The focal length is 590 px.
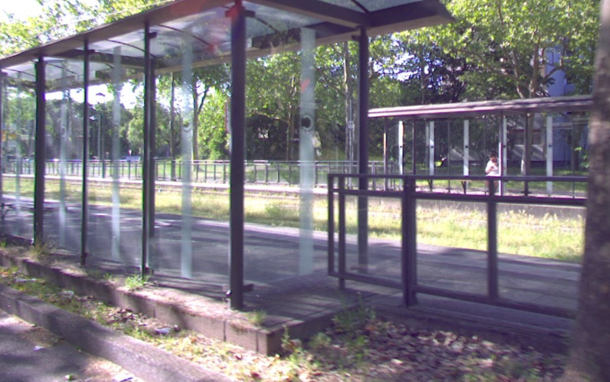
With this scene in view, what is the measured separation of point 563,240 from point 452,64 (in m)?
37.3

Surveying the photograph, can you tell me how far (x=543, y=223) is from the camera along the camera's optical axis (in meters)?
11.8

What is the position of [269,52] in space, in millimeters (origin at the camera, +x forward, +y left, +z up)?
(6948, 402, 1590)

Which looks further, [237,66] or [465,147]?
[465,147]

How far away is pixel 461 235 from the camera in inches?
385

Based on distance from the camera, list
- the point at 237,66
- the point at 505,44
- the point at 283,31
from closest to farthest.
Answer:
the point at 237,66
the point at 283,31
the point at 505,44

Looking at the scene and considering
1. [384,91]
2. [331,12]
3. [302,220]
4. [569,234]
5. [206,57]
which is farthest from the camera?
[384,91]

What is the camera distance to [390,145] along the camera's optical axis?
161ft

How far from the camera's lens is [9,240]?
8849 millimetres

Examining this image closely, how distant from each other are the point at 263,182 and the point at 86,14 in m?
20.7

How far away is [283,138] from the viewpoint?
6504 cm

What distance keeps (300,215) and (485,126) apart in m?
28.1

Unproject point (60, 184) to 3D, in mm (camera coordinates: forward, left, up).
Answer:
(7017, 2694, 96)

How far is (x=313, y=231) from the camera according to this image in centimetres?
1079

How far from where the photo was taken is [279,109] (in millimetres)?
64896

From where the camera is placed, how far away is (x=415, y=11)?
5.07 m

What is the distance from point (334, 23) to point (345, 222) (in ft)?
21.8

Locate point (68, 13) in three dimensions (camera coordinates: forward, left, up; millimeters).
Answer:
(36268, 13833, 10304)

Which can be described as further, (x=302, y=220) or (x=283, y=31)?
(x=302, y=220)

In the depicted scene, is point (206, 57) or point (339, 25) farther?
point (206, 57)

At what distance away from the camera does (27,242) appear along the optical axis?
27.6 ft

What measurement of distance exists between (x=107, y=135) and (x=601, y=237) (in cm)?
689

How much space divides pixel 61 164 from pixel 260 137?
57730mm
